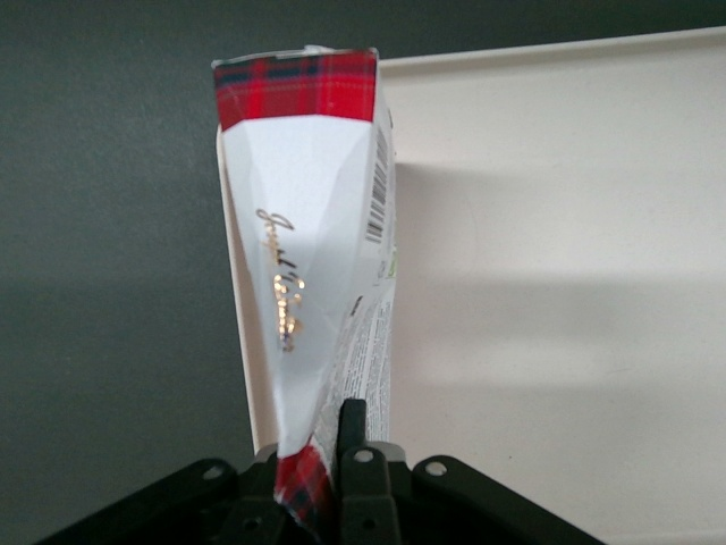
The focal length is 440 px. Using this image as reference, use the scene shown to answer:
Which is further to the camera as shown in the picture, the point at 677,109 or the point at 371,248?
the point at 677,109

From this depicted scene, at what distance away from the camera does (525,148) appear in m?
0.213

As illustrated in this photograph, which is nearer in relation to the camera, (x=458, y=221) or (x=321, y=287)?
(x=321, y=287)

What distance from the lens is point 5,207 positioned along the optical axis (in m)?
0.226

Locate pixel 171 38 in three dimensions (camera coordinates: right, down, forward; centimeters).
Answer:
(-9.5, -11.7, 21.3)

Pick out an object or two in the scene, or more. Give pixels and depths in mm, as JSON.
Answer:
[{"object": "red cookie box", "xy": [312, 261], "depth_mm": 88}]

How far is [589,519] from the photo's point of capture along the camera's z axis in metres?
0.236

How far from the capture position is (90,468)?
0.242 metres

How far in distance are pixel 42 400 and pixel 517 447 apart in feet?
0.845

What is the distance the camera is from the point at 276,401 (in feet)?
0.292

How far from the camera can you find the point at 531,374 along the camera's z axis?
22.7 cm

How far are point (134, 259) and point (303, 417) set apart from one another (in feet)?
0.589

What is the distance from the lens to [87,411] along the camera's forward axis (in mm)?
238

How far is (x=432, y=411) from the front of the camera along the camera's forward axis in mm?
231

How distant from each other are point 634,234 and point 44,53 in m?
0.304

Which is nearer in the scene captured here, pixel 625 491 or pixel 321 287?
pixel 321 287

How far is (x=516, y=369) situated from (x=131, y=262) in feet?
0.679

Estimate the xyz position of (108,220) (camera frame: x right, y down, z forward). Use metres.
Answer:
(-0.132, -0.030, 0.225)
